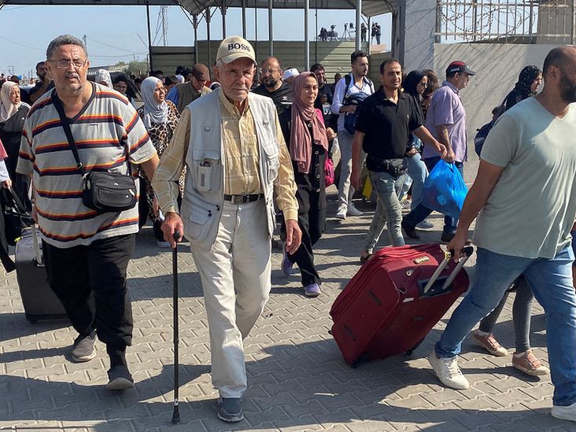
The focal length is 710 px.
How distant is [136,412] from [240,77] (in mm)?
1913

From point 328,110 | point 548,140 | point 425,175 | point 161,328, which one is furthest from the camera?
point 328,110

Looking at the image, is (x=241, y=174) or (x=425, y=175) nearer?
(x=241, y=174)

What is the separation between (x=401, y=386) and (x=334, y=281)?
229cm

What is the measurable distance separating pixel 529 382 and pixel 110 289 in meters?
2.57

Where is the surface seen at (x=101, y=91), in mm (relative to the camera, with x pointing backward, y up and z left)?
(-4093, 723, 1082)

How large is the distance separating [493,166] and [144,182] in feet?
14.3

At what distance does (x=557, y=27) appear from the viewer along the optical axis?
1115 centimetres

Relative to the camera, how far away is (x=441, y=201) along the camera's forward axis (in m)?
6.86

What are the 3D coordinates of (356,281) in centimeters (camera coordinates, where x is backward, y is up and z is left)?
(-442, -41, -43)

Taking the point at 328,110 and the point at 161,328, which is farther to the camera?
the point at 328,110

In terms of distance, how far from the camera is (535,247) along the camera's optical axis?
375 centimetres

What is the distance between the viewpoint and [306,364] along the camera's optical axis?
15.0ft

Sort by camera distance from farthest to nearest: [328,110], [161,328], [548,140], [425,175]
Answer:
[328,110] > [425,175] > [161,328] > [548,140]

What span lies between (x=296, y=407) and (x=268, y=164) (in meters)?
1.37

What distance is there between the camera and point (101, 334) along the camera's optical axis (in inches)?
164

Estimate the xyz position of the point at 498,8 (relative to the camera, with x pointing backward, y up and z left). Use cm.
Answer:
(-1050, 308, -312)

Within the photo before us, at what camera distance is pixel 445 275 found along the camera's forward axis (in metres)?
4.14

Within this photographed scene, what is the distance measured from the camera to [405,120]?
643cm

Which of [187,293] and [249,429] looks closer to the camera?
[249,429]

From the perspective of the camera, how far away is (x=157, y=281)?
6499 mm

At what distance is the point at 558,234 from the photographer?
149 inches

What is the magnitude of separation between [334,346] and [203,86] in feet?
16.6
